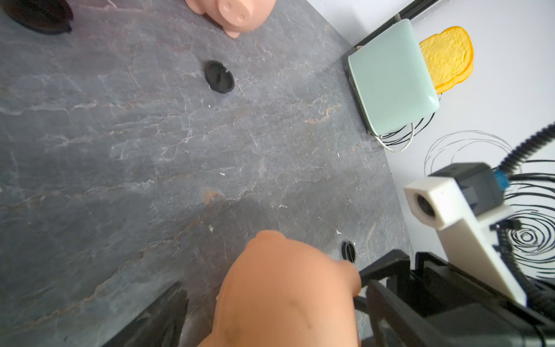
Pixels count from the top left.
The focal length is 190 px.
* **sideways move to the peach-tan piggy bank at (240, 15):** 3.8 cm left.
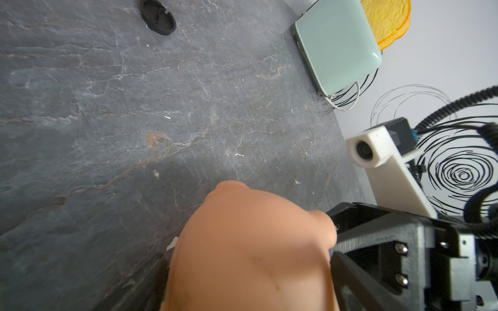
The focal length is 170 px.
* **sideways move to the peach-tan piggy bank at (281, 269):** 1.5 cm right.
